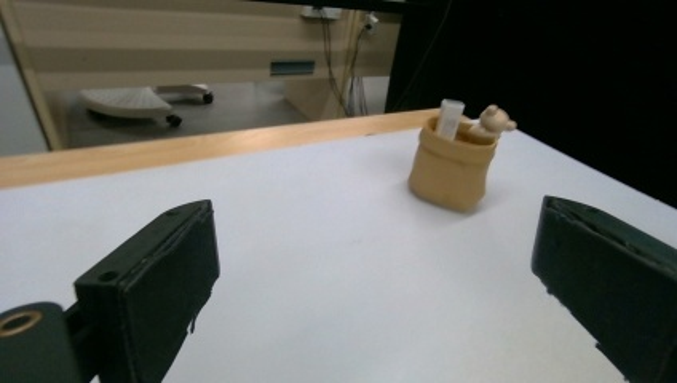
**Question:** Distance of the white tube at 451,117 from the lens, in inches?
**Answer:** Approx. 13.8 inches

**Question:** Which has the larger depth value, the pouch at 451,168 or pixel 368,71?
**Answer:** Pixel 368,71

**Question:** Range to pixel 99,198, in inches?
**Answer:** Approx. 11.9 inches

**Question:** Based on this photo, what's the distance between the pouch at 451,168 and the white tube at 451,117, in inches?
**Answer:** Approx. 2.1 inches

**Question:** Okay, pixel 179,177 versus pixel 281,152: which one's closer to the camera?
**Answer:** Pixel 179,177

**Question:** What's the z-distance of pixel 18,179 from the camera, in inches?
**Answer:** Approx. 12.8 inches

**Question:** Please report the distance between the lens and pixel 286,85. Measure in inches.
**Answer:** Approx. 90.1 inches

**Question:** Depth reading at pixel 34,273, in inches?
**Answer:** Approx. 9.1 inches

